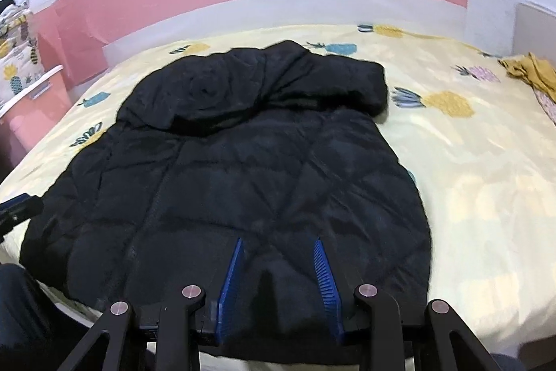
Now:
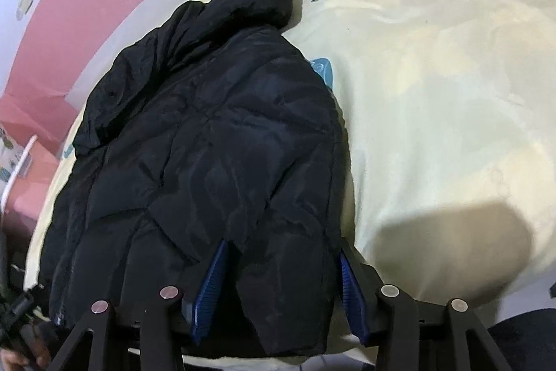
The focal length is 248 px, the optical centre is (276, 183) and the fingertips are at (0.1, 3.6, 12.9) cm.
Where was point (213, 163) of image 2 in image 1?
[352, 224]
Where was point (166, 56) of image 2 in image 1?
[272, 89]
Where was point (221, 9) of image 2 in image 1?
[339, 80]
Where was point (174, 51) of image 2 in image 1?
[282, 89]
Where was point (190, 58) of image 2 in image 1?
[293, 104]
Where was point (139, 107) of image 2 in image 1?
[233, 122]
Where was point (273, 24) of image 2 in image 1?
[370, 114]
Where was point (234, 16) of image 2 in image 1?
[348, 94]
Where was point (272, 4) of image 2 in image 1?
[377, 99]
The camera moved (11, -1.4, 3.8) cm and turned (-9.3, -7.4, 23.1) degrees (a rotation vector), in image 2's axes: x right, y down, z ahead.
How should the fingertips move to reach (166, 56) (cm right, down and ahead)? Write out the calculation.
In image 1: (272, 89)
Lens distortion: too large to triangulate
Depth ≈ 25.3 cm
Right of the camera ≈ -13.4 cm
Down from the camera ≈ -15.5 cm
From the fingertips = (right, down, depth) - fingertips = (-13.4, -15.5, 25.3) - (0.1, 3.6, 12.9) = (-13.5, -19.1, 12.4) cm
If I closed now, would that point be between the fingertips? no
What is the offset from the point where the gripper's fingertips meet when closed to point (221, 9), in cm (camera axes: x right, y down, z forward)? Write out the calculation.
In image 1: (339, 80)
Lens distortion: too large to triangulate
Depth ≈ 22.7 cm
Right of the camera ≈ -6.2 cm
Down from the camera ≈ -19.9 cm
From the fingertips = (right, down, depth) - fingertips = (-6.2, -19.9, 22.7) - (0.1, 3.6, 12.9) = (-6.3, -23.5, 9.8) cm
If I closed now, would that point be between the fingertips? no
